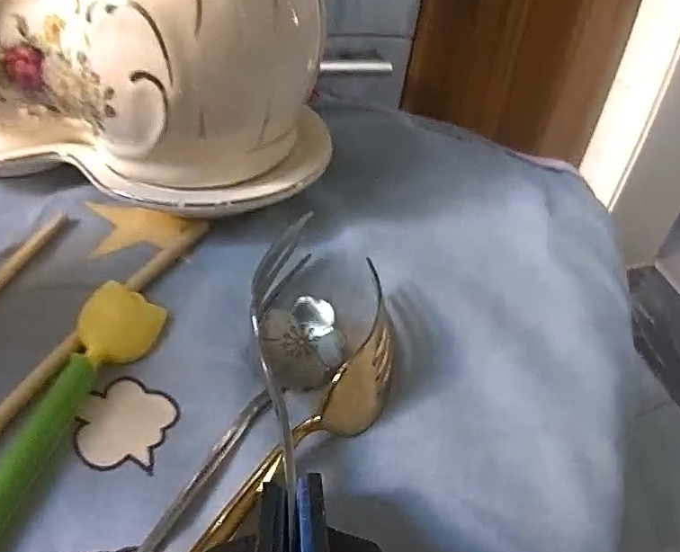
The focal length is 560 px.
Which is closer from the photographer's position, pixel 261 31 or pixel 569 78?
pixel 261 31

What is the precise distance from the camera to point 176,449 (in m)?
0.136

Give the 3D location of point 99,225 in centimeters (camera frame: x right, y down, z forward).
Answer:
(-9.1, -2.2, 19.9)

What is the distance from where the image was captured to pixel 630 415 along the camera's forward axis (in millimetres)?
173

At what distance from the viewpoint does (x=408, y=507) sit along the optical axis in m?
0.133

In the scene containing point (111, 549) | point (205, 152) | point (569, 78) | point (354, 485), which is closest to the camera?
point (111, 549)

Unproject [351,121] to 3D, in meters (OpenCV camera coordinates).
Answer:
(0.006, -0.076, 0.265)

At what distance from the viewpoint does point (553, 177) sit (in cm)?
27.0

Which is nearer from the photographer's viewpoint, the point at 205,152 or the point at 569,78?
the point at 205,152

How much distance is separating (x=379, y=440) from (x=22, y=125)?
17.9 centimetres

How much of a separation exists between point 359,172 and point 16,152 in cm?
14.5

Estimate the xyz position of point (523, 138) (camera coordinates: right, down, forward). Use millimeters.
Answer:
(320, -249, 920)

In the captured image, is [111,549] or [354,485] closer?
[111,549]

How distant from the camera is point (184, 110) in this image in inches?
6.32

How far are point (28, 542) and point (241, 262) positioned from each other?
4.58 inches

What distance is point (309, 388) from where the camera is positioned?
0.508ft

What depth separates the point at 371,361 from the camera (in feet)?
0.488

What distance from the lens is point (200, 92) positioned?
15.8 cm

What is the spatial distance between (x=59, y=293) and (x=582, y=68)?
36.92 inches

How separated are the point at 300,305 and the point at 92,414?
71mm

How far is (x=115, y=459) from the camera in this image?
13.1 cm

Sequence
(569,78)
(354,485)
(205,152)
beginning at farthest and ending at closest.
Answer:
(569,78)
(205,152)
(354,485)

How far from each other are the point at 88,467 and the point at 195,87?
0.112 meters
